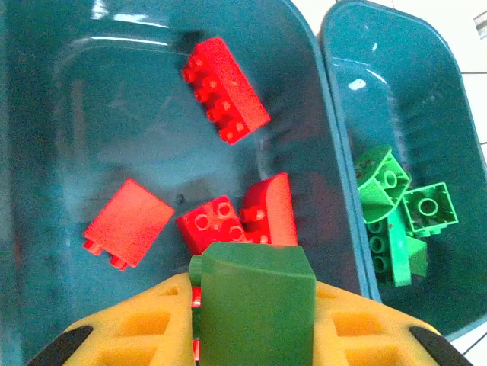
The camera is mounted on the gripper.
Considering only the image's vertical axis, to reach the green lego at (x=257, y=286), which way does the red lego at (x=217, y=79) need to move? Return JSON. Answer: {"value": "down"}
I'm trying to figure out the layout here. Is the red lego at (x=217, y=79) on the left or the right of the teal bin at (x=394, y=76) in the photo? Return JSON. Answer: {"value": "left"}
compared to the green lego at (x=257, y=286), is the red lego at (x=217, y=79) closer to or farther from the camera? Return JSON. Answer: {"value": "farther"}
